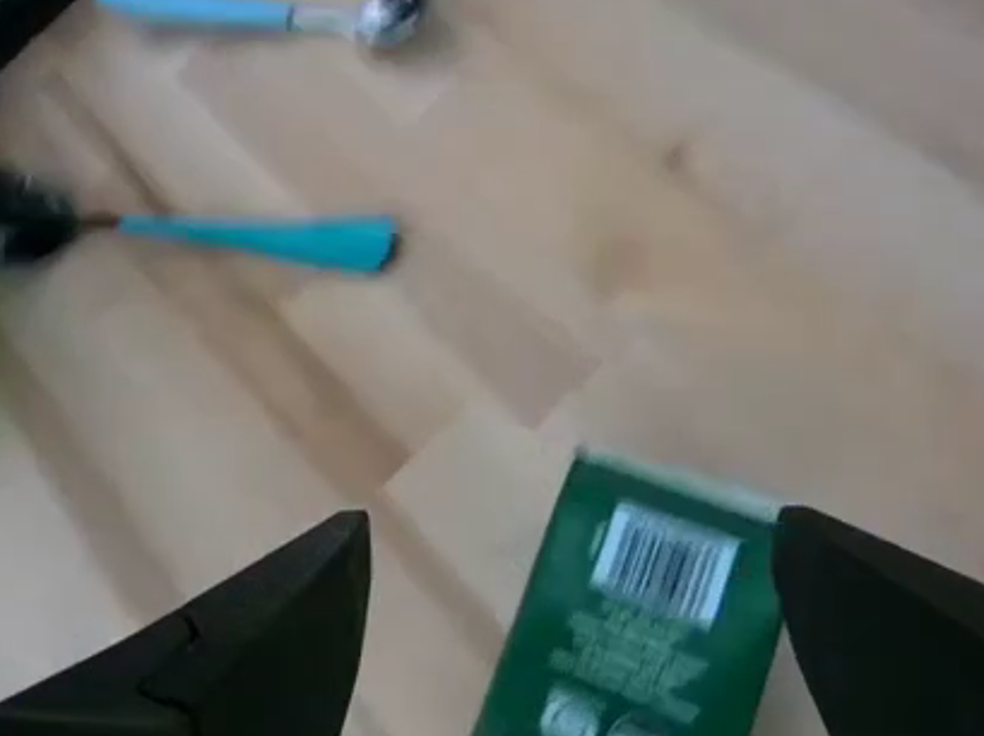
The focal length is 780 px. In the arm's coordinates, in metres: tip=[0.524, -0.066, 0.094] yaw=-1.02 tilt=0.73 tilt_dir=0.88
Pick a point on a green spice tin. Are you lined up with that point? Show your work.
Green spice tin: pixel (629, 657)
Spot straight below the gripper: (641, 592)
Gap right in the picture ≈ -0.003 m
Gap up in the picture ≈ -0.015 m
Picture right, in the arm's axes = (cos(yaw), sin(yaw)) = (cos(-1.02), sin(-1.02)) = (0.523, -0.852)
Picture up, in the arm's axes = (-sin(yaw), cos(yaw)) = (0.852, 0.523)
Move = gap right × picture right + gap up × picture up = -0.003 × (0.523, -0.852) + (-0.015) × (0.852, 0.523) = (-0.014, -0.005) m
New position = tip + move = (0.524, -0.066) + (-0.014, -0.005) = (0.510, -0.071) m
Distance to move = √((-0.014)² + (-0.005)²) = 0.015 m
Lined up (within 0.02 m)? 0.015 < 0.02, so yes
